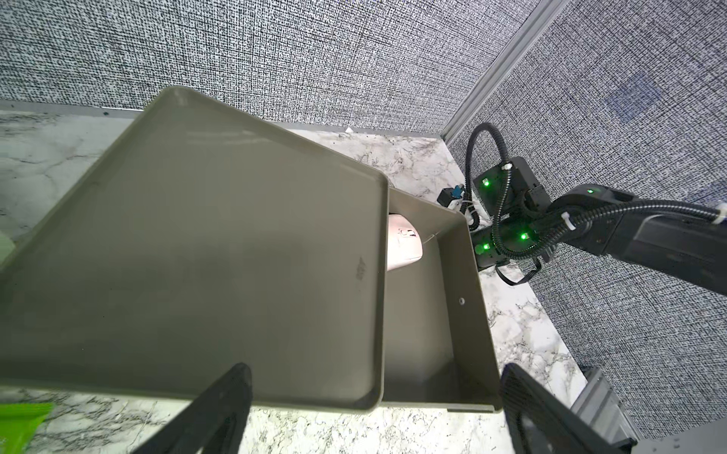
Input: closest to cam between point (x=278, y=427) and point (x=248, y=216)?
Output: Point (x=248, y=216)
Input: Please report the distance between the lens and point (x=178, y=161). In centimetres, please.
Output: 17.5 cm
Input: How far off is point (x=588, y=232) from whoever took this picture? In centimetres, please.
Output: 27.8 cm
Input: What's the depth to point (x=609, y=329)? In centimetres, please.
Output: 58.8 cm
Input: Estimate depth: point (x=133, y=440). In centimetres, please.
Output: 24.6 cm
